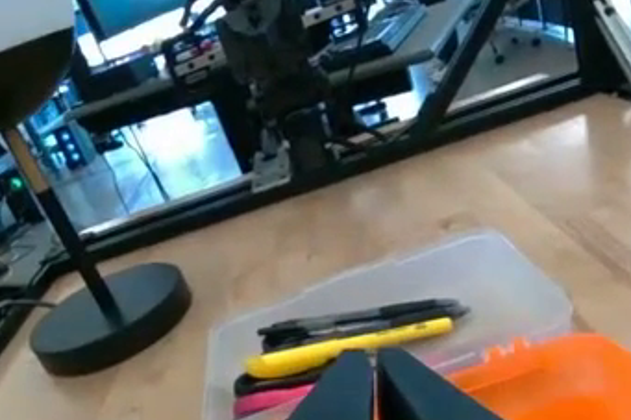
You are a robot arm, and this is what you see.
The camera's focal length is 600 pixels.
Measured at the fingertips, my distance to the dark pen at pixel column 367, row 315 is 0.311 m.
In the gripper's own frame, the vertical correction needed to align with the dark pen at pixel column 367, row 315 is 0.123 m down.
